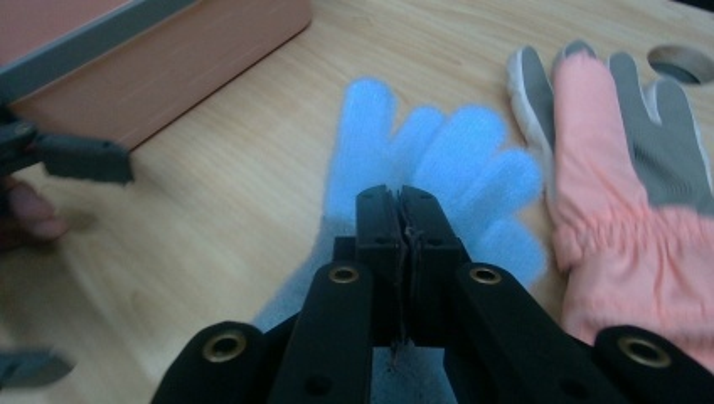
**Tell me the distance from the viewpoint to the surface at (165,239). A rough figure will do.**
23 cm.

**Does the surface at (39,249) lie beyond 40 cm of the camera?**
No.

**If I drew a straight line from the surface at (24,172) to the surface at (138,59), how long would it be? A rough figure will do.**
12 cm.

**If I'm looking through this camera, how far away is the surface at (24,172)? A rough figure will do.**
26 cm.

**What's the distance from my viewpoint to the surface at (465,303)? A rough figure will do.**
7 cm.

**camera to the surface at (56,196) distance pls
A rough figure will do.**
25 cm.

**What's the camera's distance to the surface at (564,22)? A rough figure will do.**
32 cm.

